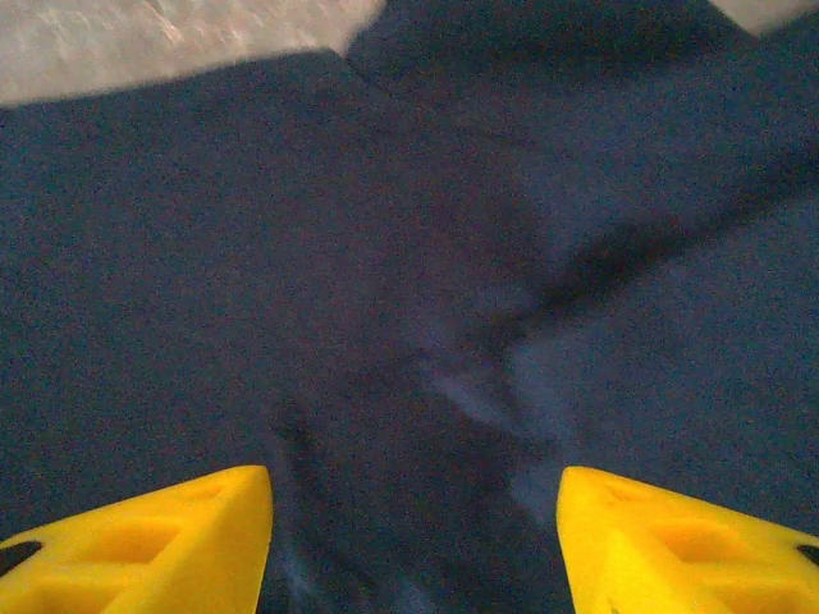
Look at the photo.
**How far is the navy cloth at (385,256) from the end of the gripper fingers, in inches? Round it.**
Something like 4 inches.

